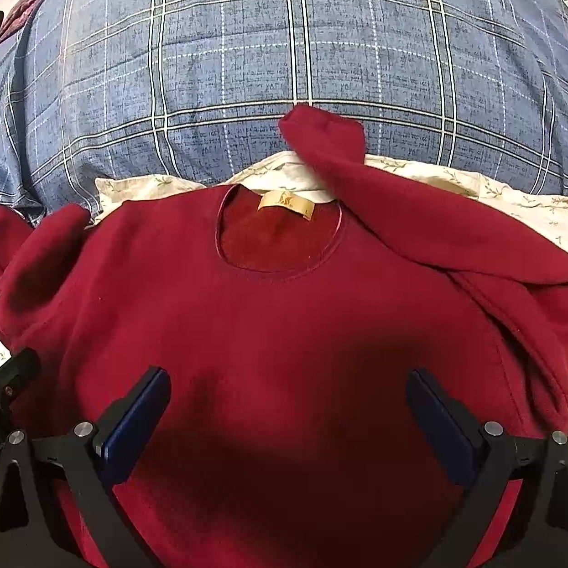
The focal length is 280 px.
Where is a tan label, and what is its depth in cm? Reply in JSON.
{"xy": [281, 198], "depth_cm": 21.5}
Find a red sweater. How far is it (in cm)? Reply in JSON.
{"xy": [289, 330], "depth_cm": 14.5}
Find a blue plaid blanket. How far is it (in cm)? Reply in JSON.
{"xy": [129, 74], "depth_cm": 20.3}
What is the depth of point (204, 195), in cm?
22.8
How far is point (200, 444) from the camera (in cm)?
10.6
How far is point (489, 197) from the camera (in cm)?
23.7
